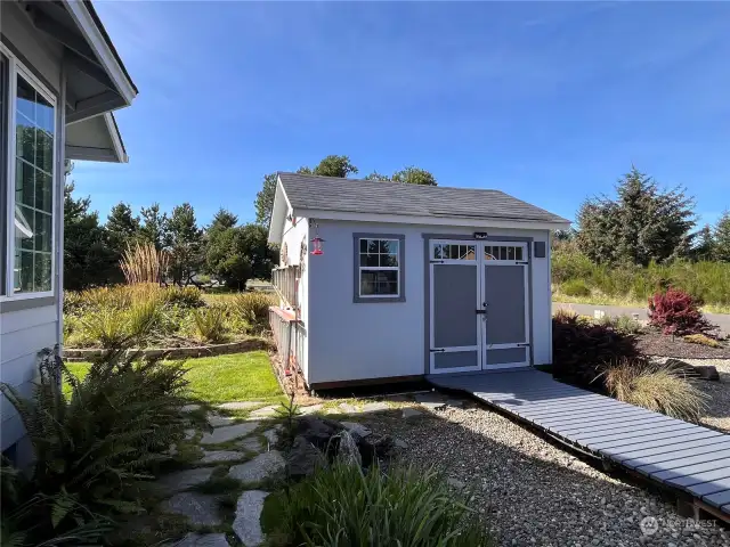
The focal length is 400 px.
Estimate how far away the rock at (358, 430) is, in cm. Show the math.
Edges: (341, 423), (371, 434)
True size ≈ 30.8 cm
Size in the image = √((371 - 341)² + (434 - 423)²) = 32 px
Depth = focal length · true size / size in the image = 400 · 30.8 / 32 = 385.0 cm
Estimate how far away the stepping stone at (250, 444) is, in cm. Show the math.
Edges: (237, 444), (263, 444)
True size ≈ 26.3 cm
Size in the image = 263 - 237 = 26 px
Depth = focal length · true size / size in the image = 400 · 26.3 / 26 = 404.6 cm
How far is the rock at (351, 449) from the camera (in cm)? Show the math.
Edges: (343, 430), (360, 469)
True size ≈ 34.1 cm
Size in the image = √((360 - 343)² + (469 - 430)²) = 43 px
Depth = focal length · true size / size in the image = 400 · 34.1 / 43 = 317.2 cm
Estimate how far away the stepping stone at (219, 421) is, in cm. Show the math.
Edges: (207, 420), (235, 420)
True size ≈ 32.6 cm
Size in the image = 235 - 207 = 28 px
Depth = focal length · true size / size in the image = 400 · 32.6 / 28 = 465.7 cm
